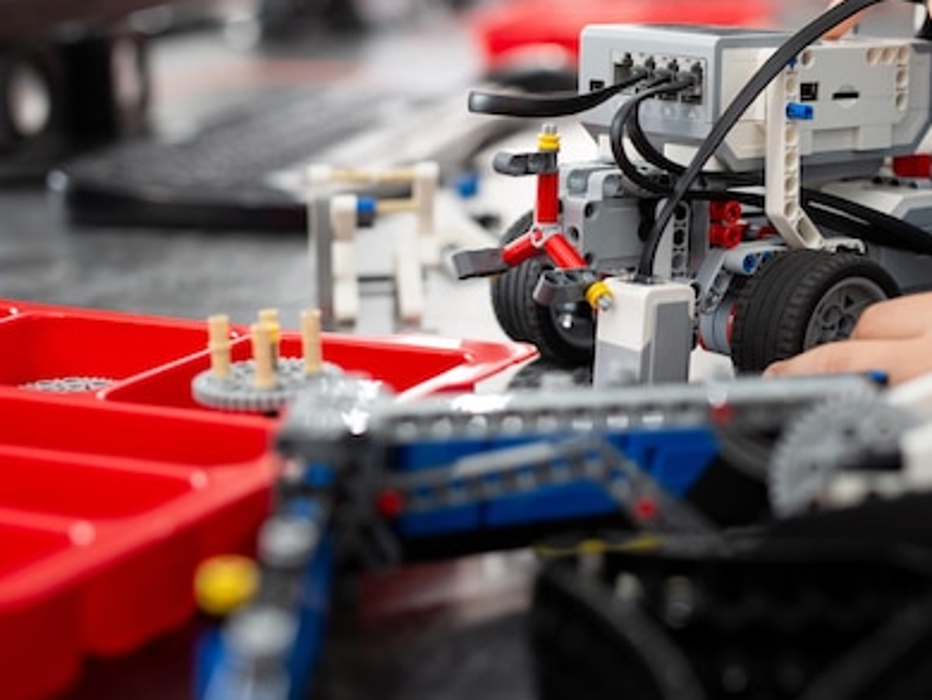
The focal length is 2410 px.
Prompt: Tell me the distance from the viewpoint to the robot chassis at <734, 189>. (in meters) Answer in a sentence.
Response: In camera coordinates, the robot chassis at <734, 189> has a depth of 1.038 meters.

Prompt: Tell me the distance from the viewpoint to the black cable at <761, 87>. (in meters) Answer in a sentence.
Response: In camera coordinates, the black cable at <761, 87> has a depth of 1.007 meters.

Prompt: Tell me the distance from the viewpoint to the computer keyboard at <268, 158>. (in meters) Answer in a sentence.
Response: In camera coordinates, the computer keyboard at <268, 158> has a depth of 1.521 meters.

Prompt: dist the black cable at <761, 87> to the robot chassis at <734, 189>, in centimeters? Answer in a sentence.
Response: A string stretched from the black cable at <761, 87> to the robot chassis at <734, 189> would measure 5.4 centimeters.

